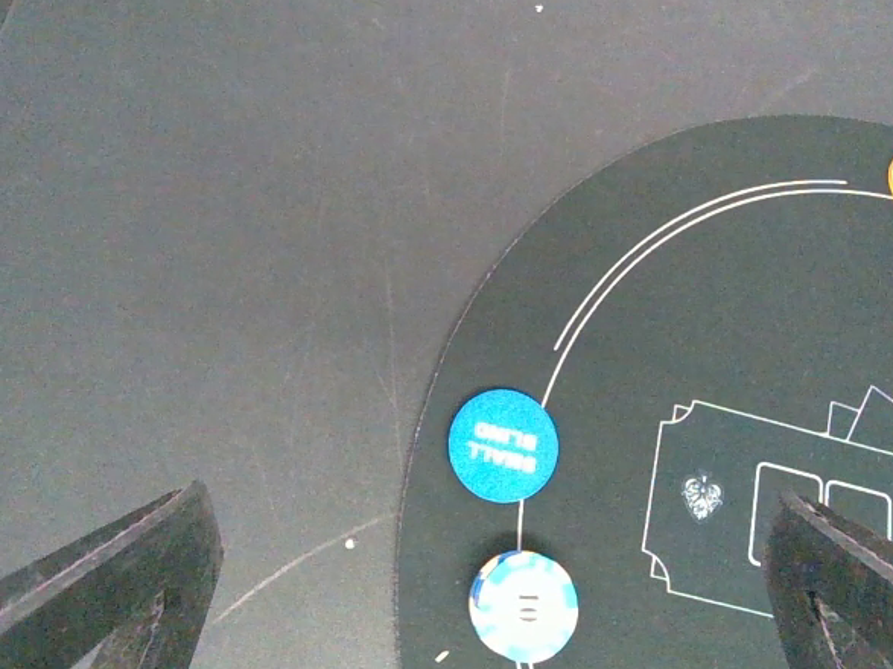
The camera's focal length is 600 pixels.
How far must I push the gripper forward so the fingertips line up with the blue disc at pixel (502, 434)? 143mm or so.
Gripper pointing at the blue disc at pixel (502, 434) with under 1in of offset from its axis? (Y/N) N
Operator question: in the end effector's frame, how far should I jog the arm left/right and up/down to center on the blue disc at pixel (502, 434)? It's 3mm right and 86mm down in the gripper's frame.
